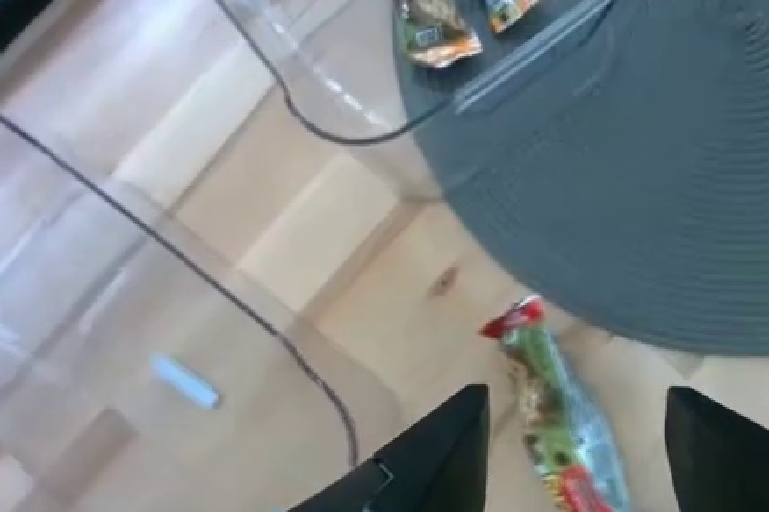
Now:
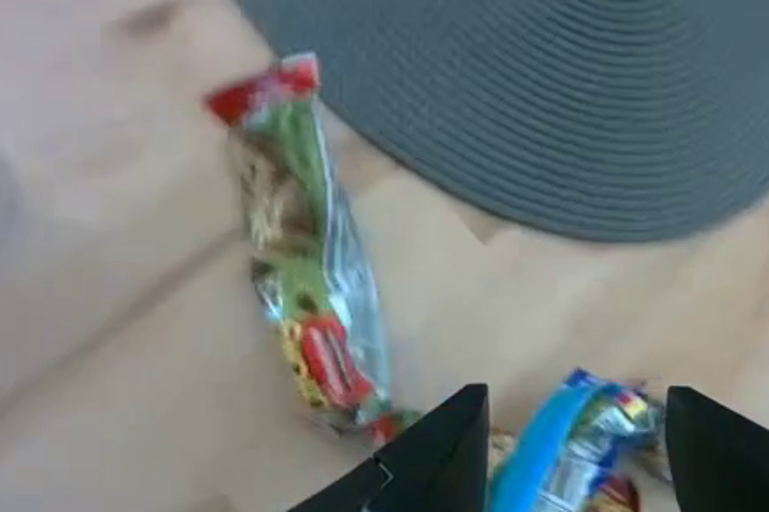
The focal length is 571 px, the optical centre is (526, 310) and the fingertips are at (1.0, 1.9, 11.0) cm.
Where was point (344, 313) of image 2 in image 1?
[588, 459]
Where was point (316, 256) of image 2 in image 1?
[562, 423]
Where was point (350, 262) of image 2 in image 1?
[586, 419]
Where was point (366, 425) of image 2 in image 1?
out of view
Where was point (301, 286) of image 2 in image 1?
[556, 447]
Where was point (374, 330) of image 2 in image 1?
[611, 467]
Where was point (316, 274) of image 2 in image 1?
[565, 436]
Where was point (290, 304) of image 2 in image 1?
[551, 461]
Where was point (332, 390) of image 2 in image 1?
out of view
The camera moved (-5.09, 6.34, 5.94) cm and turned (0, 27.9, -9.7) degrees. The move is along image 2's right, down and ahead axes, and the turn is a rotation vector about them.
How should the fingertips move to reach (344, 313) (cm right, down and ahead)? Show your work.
In image 1: (588, 459)
Lens distortion: small
Without the rotation = (588, 459) rotated by (0, -27.9, 9.7) degrees = (271, 455)
Parallax in y = 455 − 313 = 142 px
Pixels from centre = 455 − 310 = 145 px
Depth = (focal length × move down − pixels from centre × move ahead) ÷ parallax = (571 × 6.34 − 145 × 5.94) ÷ 142 = (3620.14 − 861.3) ÷ 142 = 2758.84 ÷ 142 = 19.4 cm
Right of the camera = (x − centre x) × depth ÷ focal length = (344 − 526) × 19.4 ÷ 571 = -6.2 cm
Down from the camera = (y − centre y) × depth ÷ focal length = (313 − 310) × 19.4 ÷ 571 = 0.1 cm
From the fingertips = (right, down, depth) − fingertips = (-6.2, 0.1, 19.4) − (1.0, 1.9, 11.0) = (-7.2, -1.8, 8.4) cm
Between the fingers? no
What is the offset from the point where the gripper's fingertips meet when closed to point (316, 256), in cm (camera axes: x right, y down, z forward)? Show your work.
In image 1: (562, 423)
Lens distortion: small
Without the rotation = (562, 423) rotated by (0, -27.9, 9.7) degrees = (247, 414)
Parallax in y = 414 − 256 = 158 px
Pixels from centre = 414 − 310 = 104 px
Depth = (focal length × move down − pixels from centre × move ahead) ÷ parallax = (571 × 6.34 − 104 × 5.94) ÷ 158 = (3620.14 − 617.76) ÷ 158 = 3002.38 ÷ 158 = 19.0 cm
Right of the camera = (x − centre x) × depth ÷ focal length = (316 − 526) × 19.0 ÷ 571 = -7.0 cm
Down from the camera = (y − centre y) × depth ÷ focal length = (256 − 310) × 19.0 ÷ 571 = -1.8 cm
From the fingertips = (right, down, depth) − fingertips = (-7.0, -1.8, 19.0) − (1.0, 1.9, 11.0) = (-8.0, -3.7, 8.0) cm
Between the fingers? no
